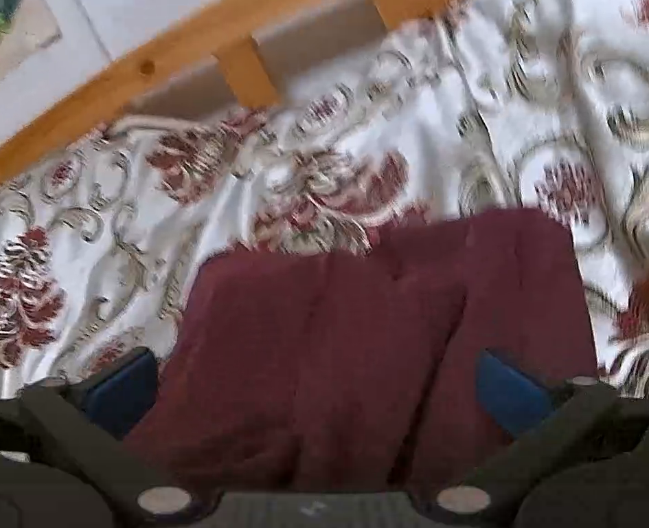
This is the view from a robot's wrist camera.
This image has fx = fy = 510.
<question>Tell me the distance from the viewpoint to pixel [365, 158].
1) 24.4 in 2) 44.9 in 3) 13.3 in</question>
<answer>3)</answer>
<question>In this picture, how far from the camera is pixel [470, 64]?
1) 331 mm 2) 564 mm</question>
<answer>1)</answer>
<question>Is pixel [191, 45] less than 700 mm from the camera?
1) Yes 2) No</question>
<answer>1)</answer>
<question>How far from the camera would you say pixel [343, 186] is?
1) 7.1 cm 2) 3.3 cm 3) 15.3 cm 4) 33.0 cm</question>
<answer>4)</answer>
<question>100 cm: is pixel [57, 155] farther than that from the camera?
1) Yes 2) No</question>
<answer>2)</answer>
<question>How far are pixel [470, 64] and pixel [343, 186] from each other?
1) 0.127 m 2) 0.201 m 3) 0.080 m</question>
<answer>1)</answer>
